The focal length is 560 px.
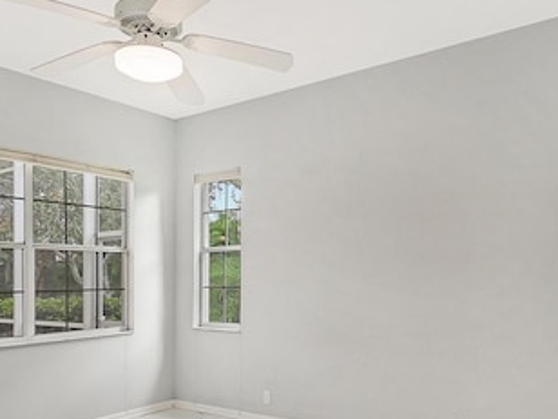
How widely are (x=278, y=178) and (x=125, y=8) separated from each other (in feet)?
8.79

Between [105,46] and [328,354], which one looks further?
[328,354]

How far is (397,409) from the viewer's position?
160 inches

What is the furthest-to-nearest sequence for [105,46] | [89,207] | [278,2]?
[89,207] > [278,2] > [105,46]

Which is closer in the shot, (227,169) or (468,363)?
(468,363)

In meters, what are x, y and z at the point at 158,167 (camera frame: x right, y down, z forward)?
(-1.17, -0.38, 5.72)

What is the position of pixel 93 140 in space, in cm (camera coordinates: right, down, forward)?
(-161, -58, 517)

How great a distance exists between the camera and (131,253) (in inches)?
213

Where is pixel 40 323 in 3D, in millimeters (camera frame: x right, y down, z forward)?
(-1957, 962, 4730)

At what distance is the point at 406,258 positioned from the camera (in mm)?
4125

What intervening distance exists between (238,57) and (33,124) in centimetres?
264

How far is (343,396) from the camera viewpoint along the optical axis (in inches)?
172

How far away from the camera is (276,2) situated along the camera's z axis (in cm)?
348

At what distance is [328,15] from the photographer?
11.9ft

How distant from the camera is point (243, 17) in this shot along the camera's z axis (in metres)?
3.65

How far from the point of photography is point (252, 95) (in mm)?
5190

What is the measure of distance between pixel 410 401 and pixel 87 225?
320 cm

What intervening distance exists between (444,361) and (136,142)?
11.4 ft

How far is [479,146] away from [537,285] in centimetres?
104

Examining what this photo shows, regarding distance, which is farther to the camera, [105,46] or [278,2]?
[278,2]

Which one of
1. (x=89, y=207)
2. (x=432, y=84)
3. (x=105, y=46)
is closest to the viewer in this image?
(x=105, y=46)

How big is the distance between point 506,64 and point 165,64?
2400 millimetres

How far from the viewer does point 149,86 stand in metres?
4.87
